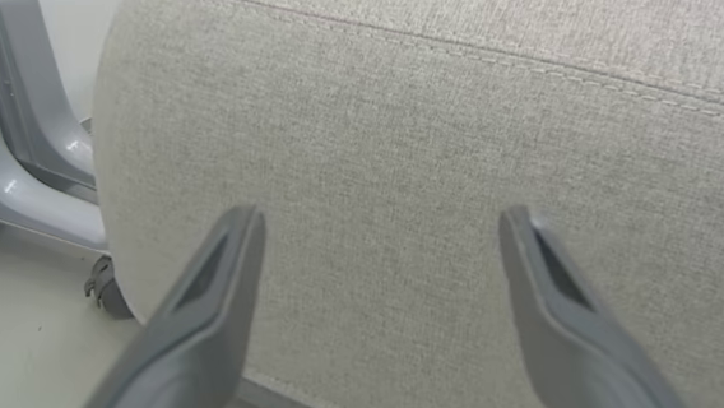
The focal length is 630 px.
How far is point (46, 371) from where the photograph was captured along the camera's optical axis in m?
0.518

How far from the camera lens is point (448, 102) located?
24.0cm

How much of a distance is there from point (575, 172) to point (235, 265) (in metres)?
0.165

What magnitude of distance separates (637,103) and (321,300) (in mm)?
169

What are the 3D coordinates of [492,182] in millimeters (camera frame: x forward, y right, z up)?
(238, 51, 8)

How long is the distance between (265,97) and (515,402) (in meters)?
0.177

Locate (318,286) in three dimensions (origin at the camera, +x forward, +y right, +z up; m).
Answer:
(0.302, -0.020, -0.039)

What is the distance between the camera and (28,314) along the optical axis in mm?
566

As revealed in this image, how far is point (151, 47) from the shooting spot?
305 millimetres

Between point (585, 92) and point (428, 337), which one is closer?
point (585, 92)

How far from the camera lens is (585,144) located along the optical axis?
222 mm

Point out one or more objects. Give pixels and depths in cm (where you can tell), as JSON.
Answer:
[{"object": "small caster", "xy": [103, 287]}, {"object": "grey seat", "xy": [668, 161], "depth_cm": 21.2}]

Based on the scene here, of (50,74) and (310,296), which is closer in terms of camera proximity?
(310,296)

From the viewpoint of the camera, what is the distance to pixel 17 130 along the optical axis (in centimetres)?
60.2

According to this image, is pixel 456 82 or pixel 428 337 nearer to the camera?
pixel 456 82

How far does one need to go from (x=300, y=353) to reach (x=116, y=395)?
0.886 feet

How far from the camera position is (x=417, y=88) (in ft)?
0.803

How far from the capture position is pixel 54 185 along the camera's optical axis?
627 mm
